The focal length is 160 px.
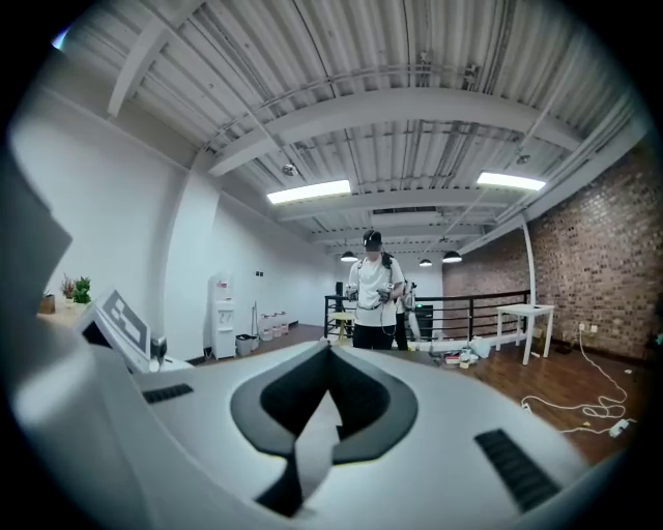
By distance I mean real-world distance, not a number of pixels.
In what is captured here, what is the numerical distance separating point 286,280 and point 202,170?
2989 mm

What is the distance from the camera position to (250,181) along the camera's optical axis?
2575 millimetres

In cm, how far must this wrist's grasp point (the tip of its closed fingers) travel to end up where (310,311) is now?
522.1

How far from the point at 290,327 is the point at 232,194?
11.593 feet

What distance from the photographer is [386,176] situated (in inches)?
94.74

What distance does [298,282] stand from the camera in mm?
4496

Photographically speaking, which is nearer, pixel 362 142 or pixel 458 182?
pixel 362 142

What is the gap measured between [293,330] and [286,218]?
9.390 ft

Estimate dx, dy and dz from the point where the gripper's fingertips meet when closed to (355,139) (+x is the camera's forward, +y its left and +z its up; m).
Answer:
(1.595, -0.340, 1.652)

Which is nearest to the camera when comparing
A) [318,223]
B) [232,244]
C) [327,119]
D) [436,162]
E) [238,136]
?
[327,119]

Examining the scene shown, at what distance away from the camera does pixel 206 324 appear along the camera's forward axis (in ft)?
6.26

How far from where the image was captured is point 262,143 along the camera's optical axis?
4.562 feet

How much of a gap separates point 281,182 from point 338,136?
56.55 inches

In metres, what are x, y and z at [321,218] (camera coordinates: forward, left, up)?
(4.265, 0.238, 1.215)

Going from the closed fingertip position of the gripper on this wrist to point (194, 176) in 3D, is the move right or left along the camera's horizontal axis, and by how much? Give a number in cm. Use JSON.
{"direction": "left", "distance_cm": 183.4}

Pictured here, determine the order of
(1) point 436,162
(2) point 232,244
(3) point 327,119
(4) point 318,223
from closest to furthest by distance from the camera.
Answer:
(3) point 327,119, (1) point 436,162, (2) point 232,244, (4) point 318,223

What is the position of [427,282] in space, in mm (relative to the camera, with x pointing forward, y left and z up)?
(5154, -3557, -726)

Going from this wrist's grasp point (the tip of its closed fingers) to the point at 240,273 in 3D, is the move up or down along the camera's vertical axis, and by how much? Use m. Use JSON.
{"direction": "down", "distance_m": 0.163}

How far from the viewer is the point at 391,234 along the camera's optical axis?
175.60 inches

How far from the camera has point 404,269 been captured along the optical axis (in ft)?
18.38

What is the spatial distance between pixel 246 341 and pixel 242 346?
0.317 feet

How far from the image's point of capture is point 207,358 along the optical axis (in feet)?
5.65

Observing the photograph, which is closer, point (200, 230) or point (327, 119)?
point (327, 119)

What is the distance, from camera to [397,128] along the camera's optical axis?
1.47 metres

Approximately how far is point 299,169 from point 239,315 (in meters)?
2.79

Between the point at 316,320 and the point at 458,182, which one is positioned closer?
the point at 458,182

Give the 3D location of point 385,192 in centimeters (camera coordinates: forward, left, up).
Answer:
(281.9, -109.5, 138.4)
